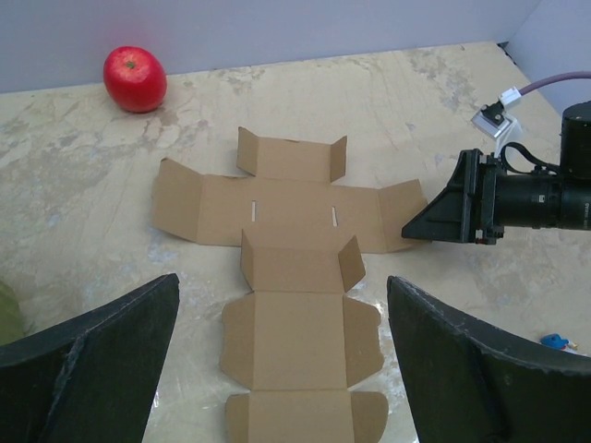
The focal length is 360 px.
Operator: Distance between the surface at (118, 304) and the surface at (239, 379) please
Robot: 11.1 inches
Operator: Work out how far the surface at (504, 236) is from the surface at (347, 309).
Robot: 10.7 inches
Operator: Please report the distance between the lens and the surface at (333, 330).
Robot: 15.8 inches
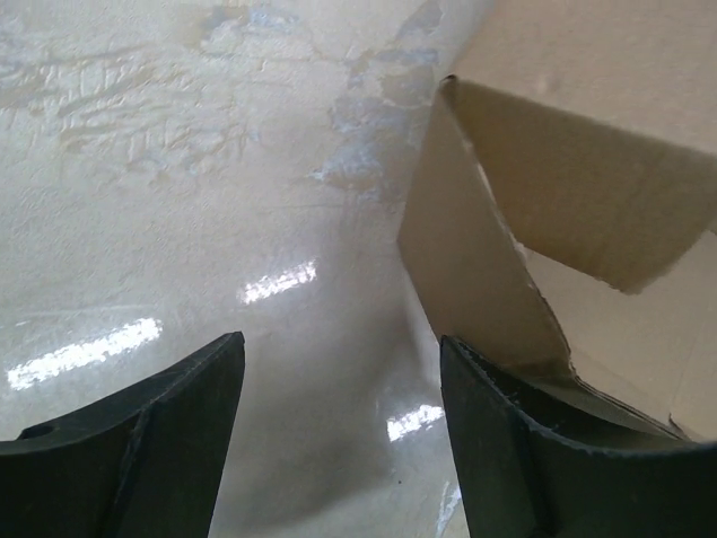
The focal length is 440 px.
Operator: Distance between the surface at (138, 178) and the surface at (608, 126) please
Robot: 6.4 inches
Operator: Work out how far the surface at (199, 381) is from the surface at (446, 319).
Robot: 3.5 inches
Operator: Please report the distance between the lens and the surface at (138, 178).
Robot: 6.9 inches
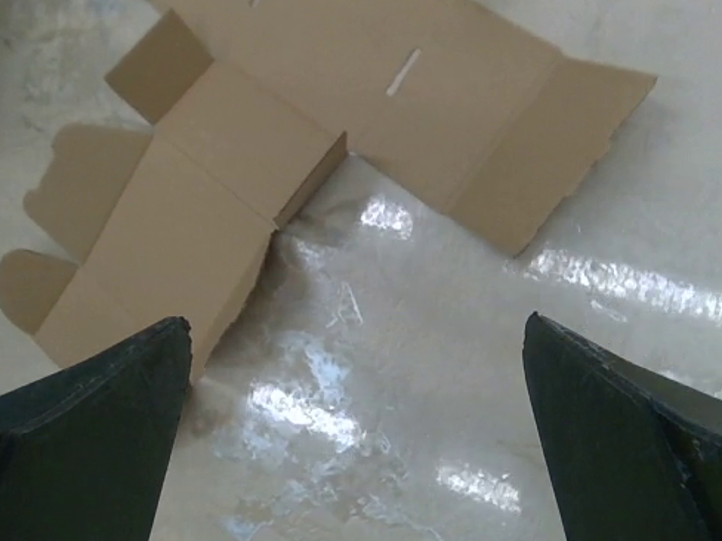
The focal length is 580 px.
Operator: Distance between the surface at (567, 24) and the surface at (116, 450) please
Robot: 11.0 inches
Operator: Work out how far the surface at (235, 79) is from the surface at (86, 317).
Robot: 6.9 inches
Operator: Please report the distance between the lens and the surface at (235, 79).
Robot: 13.4 inches
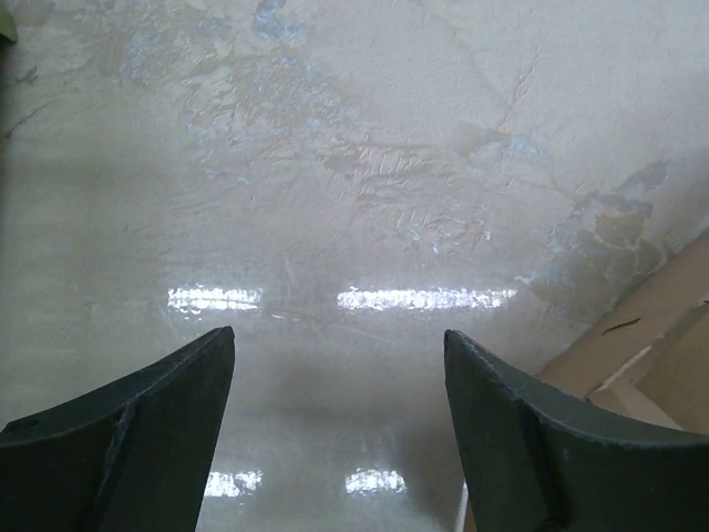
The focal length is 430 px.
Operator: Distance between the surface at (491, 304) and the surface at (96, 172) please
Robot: 8.5 inches
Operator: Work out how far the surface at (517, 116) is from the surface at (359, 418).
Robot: 7.4 inches
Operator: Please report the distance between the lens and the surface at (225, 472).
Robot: 8.0 inches
